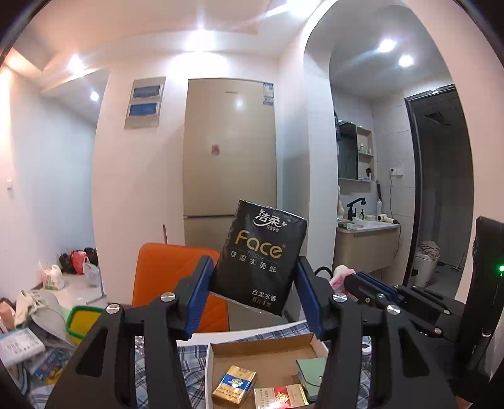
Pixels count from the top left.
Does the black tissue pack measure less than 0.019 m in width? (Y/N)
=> N
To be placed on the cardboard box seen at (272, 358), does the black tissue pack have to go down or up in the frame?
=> down
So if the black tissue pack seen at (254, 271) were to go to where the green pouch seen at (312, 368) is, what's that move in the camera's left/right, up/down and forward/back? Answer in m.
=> right by 0.114 m / down by 0.266 m / forward by 0.153 m
